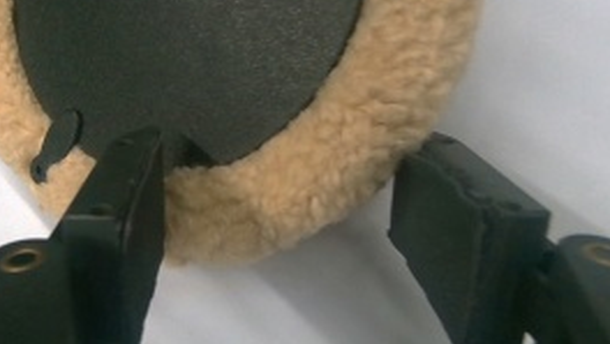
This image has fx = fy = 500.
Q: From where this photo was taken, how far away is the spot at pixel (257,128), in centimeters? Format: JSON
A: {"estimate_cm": 9.6}
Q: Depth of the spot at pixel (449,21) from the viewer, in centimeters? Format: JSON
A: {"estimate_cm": 8.4}
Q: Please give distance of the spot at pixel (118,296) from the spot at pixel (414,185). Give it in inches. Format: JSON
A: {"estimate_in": 2.0}
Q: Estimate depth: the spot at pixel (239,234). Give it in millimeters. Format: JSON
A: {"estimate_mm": 94}
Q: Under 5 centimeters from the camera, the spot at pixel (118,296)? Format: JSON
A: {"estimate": false}
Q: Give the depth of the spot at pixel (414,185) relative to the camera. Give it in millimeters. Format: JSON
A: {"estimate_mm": 87}
